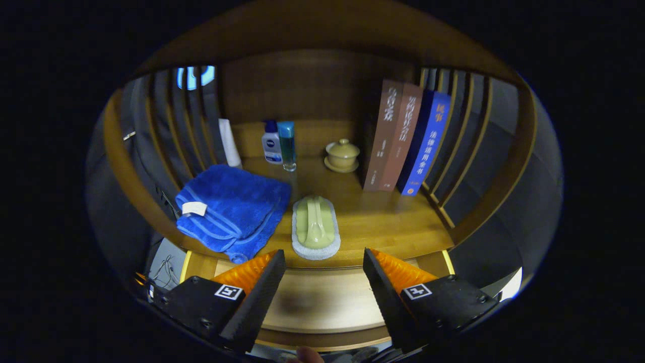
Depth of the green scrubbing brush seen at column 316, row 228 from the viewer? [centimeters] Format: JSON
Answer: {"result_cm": 22}
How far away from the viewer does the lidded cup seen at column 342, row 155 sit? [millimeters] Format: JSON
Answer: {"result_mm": 375}
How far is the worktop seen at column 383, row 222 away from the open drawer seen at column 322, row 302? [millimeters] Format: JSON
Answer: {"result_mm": 224}
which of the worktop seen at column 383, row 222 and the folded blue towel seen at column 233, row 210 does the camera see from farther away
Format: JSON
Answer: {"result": "worktop"}
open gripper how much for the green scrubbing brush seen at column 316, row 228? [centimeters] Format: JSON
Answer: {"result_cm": 7}
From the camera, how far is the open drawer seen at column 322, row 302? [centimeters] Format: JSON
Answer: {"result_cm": 25}
